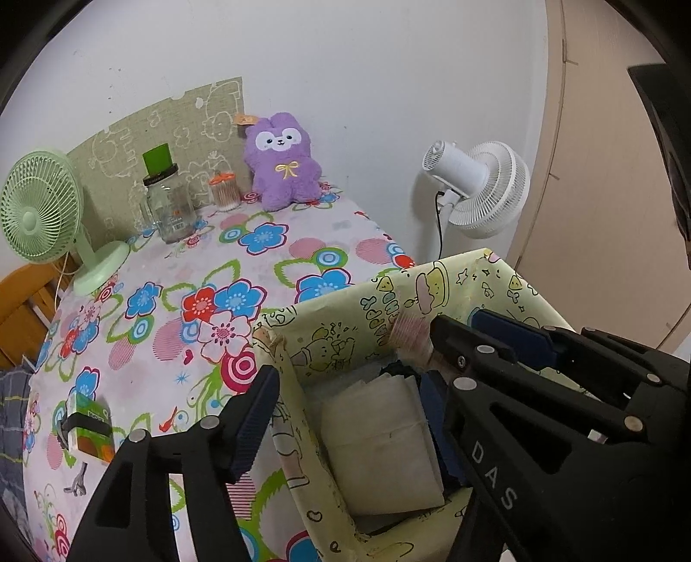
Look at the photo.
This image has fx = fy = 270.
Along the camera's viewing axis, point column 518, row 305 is 6.9 inches out.
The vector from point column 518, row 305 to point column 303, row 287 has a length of 9.2 inches.
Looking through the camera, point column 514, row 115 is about 25.2 inches away.
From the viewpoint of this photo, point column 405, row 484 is 5.0 inches away.
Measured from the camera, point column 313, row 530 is 3.0 inches away.
